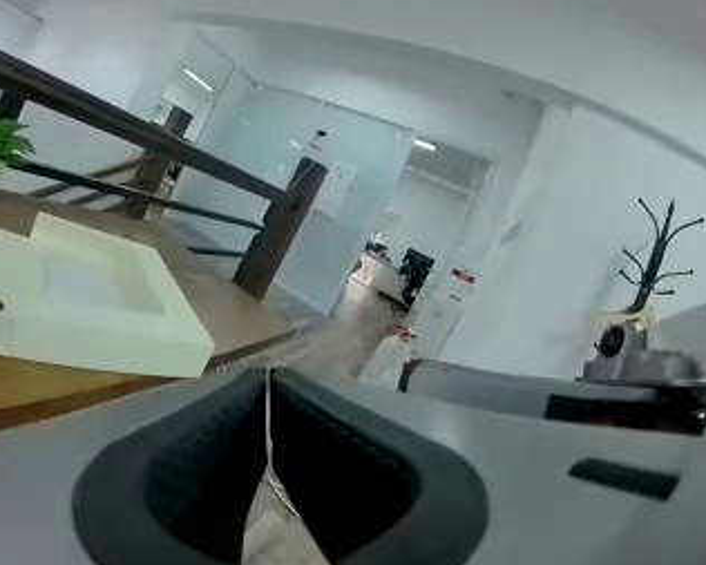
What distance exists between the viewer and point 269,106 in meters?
4.056

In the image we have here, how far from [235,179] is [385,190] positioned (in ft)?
8.910

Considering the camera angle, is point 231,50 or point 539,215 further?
point 231,50

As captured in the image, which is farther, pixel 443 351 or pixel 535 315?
pixel 443 351

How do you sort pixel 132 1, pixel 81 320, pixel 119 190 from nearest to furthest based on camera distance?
pixel 81 320
pixel 119 190
pixel 132 1

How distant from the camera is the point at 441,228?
4.830 metres

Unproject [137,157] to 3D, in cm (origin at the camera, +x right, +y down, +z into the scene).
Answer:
(-175.8, -99.9, 226.1)

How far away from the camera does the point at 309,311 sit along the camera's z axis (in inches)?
150.88

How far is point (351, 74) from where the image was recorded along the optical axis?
365.4cm

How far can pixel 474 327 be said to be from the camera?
2.189 metres

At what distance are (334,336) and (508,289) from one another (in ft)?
6.883

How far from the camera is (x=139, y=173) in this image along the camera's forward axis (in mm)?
2319

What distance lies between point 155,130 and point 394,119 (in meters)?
3.344

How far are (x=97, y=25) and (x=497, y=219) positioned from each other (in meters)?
5.207

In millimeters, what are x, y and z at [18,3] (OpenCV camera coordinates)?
(-4942, -4152, 2347)

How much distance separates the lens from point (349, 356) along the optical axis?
326.7cm

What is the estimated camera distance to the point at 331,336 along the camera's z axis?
3522 mm

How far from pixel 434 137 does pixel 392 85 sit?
2.633 feet

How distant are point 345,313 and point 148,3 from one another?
14.493 ft

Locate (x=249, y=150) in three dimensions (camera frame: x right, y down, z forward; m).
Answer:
(-1.355, -1.760, 4.119)

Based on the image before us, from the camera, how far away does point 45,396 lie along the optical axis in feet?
0.790

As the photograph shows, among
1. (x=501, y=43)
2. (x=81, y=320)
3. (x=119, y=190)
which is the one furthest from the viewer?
(x=501, y=43)

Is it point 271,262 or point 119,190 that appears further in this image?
point 271,262
